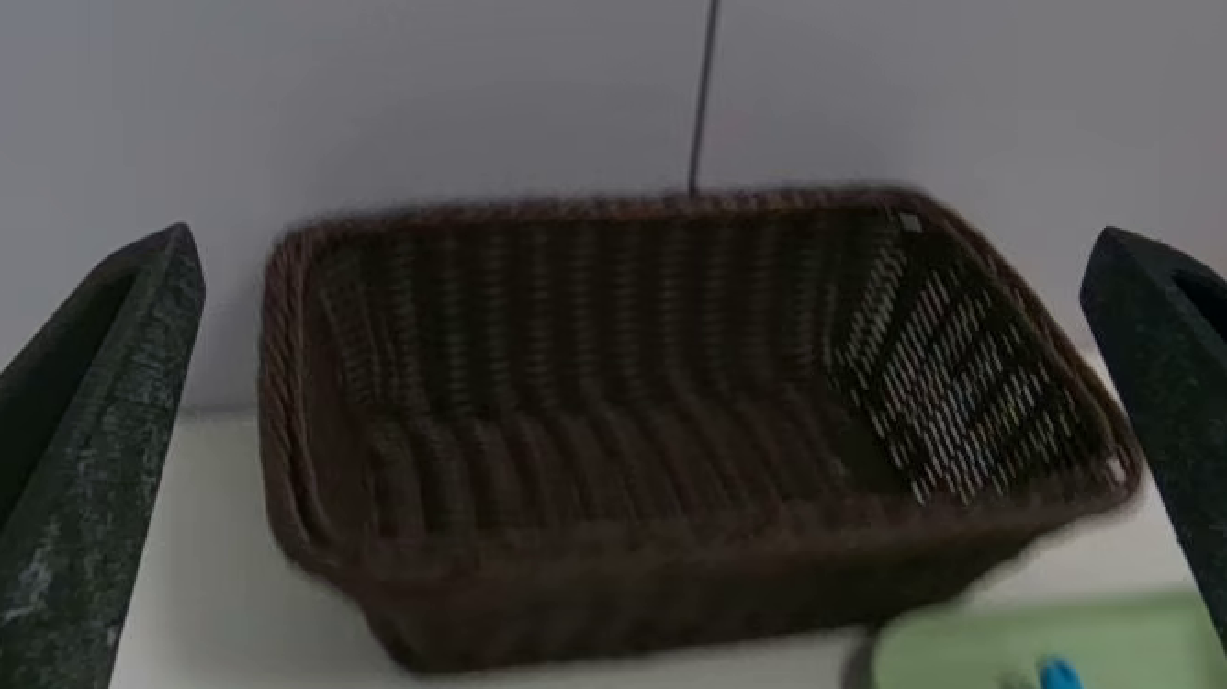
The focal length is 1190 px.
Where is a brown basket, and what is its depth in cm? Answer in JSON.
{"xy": [665, 423], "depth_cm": 54.4}
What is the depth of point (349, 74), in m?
0.474
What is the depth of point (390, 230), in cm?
49.3
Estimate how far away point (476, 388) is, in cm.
53.6
